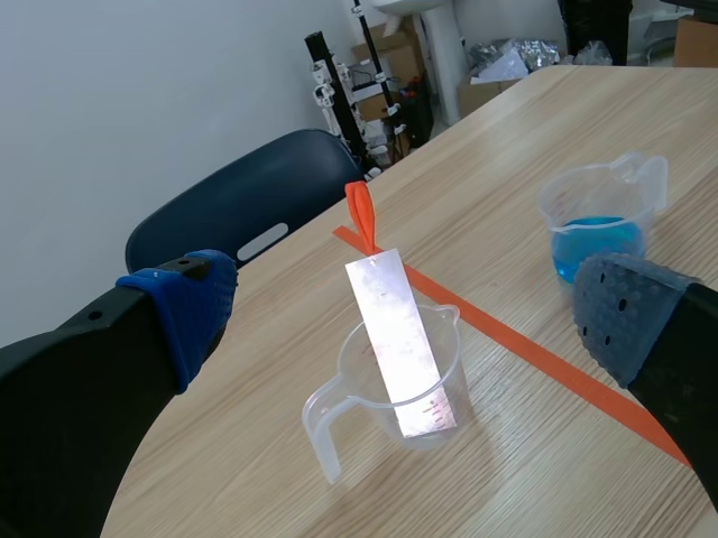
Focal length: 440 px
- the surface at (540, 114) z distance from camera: 68.9 cm
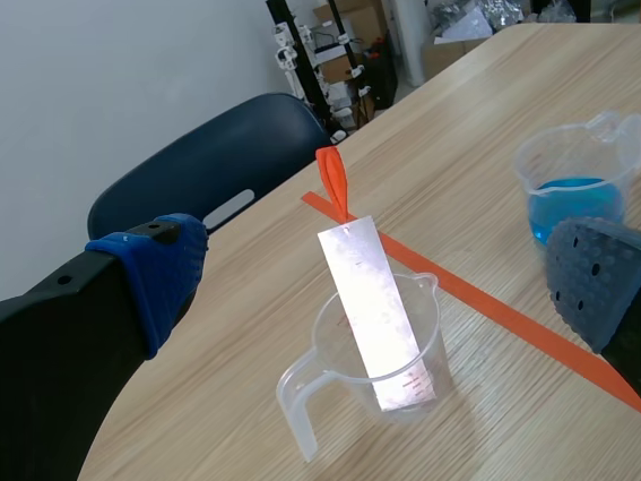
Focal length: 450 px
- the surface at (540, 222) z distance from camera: 38.6 cm
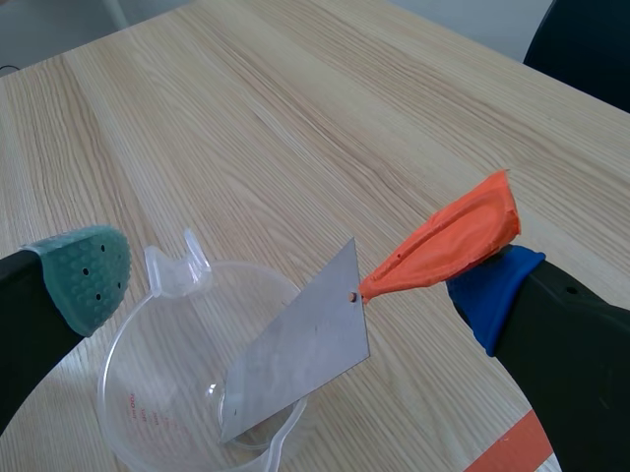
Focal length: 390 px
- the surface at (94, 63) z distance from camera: 50.6 cm
